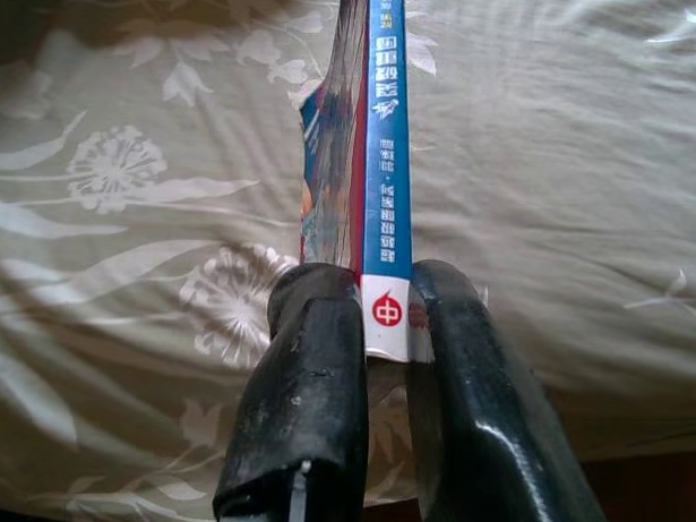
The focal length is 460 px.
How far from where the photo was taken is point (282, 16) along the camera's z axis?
0.31 meters

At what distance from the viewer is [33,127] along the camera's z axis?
0.895ft

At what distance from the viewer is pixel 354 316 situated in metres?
0.07

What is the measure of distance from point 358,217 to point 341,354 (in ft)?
0.14

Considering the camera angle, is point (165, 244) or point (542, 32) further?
point (542, 32)

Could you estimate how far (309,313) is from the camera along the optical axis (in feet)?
0.23

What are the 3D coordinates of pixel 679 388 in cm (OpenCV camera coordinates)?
(22.9, 8.8, 31.4)

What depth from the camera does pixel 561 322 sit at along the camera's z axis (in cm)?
28.5

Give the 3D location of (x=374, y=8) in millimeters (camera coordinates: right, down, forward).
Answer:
(7, -71, 127)

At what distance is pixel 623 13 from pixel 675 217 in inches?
6.48

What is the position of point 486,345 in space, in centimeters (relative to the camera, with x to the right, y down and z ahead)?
(1.9, 1.2, 6.4)

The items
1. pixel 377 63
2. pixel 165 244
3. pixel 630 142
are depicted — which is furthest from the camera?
pixel 630 142

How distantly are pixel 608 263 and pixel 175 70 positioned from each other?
30.4 cm

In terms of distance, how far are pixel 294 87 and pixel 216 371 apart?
18.6 centimetres

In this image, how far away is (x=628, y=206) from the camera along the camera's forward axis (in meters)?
0.30

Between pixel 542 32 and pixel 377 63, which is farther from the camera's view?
pixel 542 32

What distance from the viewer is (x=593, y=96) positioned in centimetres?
31.7

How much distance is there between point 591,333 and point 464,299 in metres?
0.26

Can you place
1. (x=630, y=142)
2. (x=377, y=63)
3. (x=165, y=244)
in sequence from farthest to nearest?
(x=630, y=142) > (x=165, y=244) > (x=377, y=63)

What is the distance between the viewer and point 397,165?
10.3cm

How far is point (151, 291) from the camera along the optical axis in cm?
26.4

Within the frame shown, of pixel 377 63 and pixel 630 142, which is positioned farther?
pixel 630 142

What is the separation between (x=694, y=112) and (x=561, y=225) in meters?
0.14
